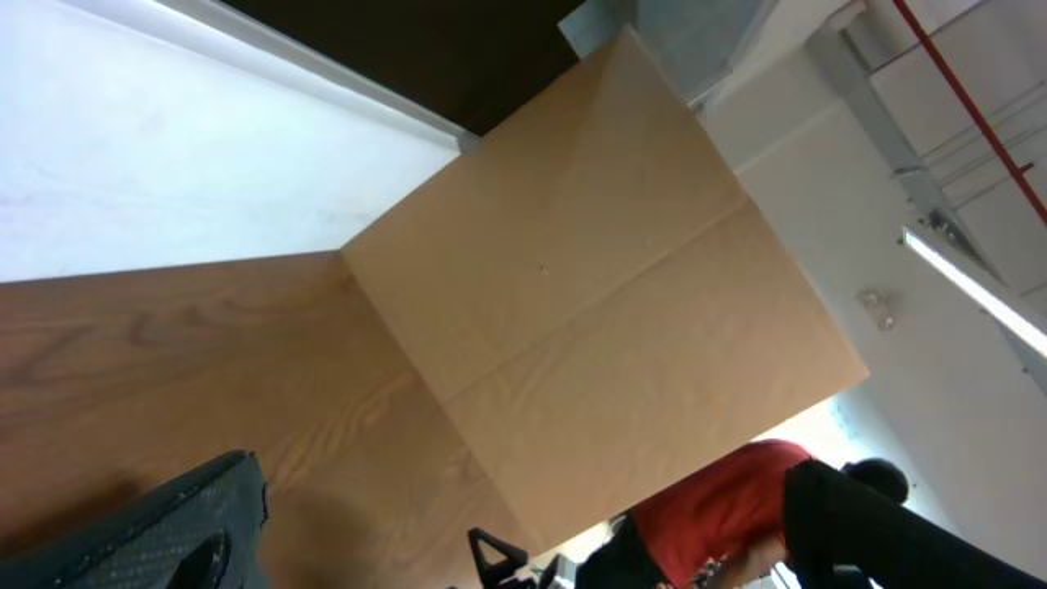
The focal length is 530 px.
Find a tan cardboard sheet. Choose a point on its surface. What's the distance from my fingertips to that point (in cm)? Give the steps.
Where the fingertips would meet: pixel (521, 483), depth ≈ 9.5 cm
Tan cardboard sheet: pixel (579, 277), depth ≈ 109.5 cm
Ahead = object depth − fingertip depth = 109.5 − 9.5 = 100.0 cm
Right of the fingertips ≈ 11.0 cm
Down from the fingertips ≈ -7.1 cm
Total distance = √(ahead² + right² + down²) = √(100.0² + 11.0² + (-7.1)²) = 100.9 cm
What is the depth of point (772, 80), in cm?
322.9
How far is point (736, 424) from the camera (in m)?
1.075
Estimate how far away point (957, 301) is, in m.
3.166
